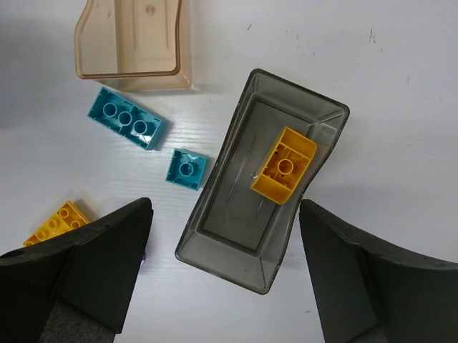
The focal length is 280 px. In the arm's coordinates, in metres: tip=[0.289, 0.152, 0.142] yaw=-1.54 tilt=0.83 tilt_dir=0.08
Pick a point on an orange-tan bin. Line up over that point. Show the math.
Orange-tan bin: at (132, 39)
Spot straight below the gripper: (238, 183)
Error right in the picture ≈ -0.102 m
Error up in the picture ≈ 0.139 m
Picture right, in the arm's axes = (cos(yaw), sin(yaw)) = (cos(-1.54), sin(-1.54)) = (0.031, -1.000)
Picture up, in the arm's axes = (-sin(yaw), cos(yaw)) = (1.000, 0.031)
Move = error right · picture right + error up · picture up = -0.102 · (0.031, -1.000) + 0.139 · (1.000, 0.031) = (0.136, 0.106) m
New position = tip + move = (0.289, 0.152) + (0.136, 0.106) = (0.425, 0.258) m
Length of the move = √(0.136² + 0.106²) = 0.172 m
Lined up already (within 0.02 m)? 0.172 ≥ 0.02, so no
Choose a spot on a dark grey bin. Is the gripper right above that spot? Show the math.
Dark grey bin: at (236, 206)
Spot straight below the gripper: (238, 183)
Error right in the picture ≈ -0.002 m
Error up in the picture ≈ -0.024 m
Picture right, in the arm's axes = (cos(yaw), sin(yaw)) = (cos(-1.54), sin(-1.54)) = (0.031, -1.000)
Picture up, in the arm's axes = (-sin(yaw), cos(yaw)) = (1.000, 0.031)
Move = error right · picture right + error up · picture up = -0.002 · (0.031, -1.000) + (-0.024) · (1.000, 0.031) = (-0.024, 0.001) m
New position = tip + move = (0.289, 0.152) + (-0.024, 0.001) = (0.265, 0.153) m
Length of the move = √((-0.024)² + 0.001²) = 0.024 m
Lined up (within 0.02 m)? 0.024 ≥ 0.02, so no
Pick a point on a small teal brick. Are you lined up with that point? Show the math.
Small teal brick: at (186, 169)
Spot straight below the gripper: (238, 183)
Error right in the picture ≈ -0.048 m
Error up in the picture ≈ 0.013 m
Picture right, in the arm's axes = (cos(yaw), sin(yaw)) = (cos(-1.54), sin(-1.54)) = (0.031, -1.000)
Picture up, in the arm's axes = (-sin(yaw), cos(yaw)) = (1.000, 0.031)
Move = error right · picture right + error up · picture up = -0.048 · (0.031, -1.000) + 0.013 · (1.000, 0.031) = (0.012, 0.048) m
New position = tip + move = (0.289, 0.152) + (0.012, 0.048) = (0.301, 0.200) m
Length of the move = √(0.012² + 0.048²) = 0.049 m
Lined up (within 0.02 m)? 0.049 ≥ 0.02, so no
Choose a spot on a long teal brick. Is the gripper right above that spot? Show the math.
Long teal brick: at (125, 118)
Spot straight below the gripper: (238, 183)
Error right in the picture ≈ -0.104 m
Error up in the picture ≈ 0.061 m
Picture right, in the arm's axes = (cos(yaw), sin(yaw)) = (cos(-1.54), sin(-1.54)) = (0.031, -1.000)
Picture up, in the arm's axes = (-sin(yaw), cos(yaw)) = (1.000, 0.031)
Move = error right · picture right + error up · picture up = -0.104 · (0.031, -1.000) + 0.061 · (1.000, 0.031) = (0.058, 0.106) m
New position = tip + move = (0.289, 0.152) + (0.058, 0.106) = (0.347, 0.258) m
Length of the move = √(0.058² + 0.106²) = 0.121 m
Lined up (within 0.02 m)? 0.121 ≥ 0.02, so no
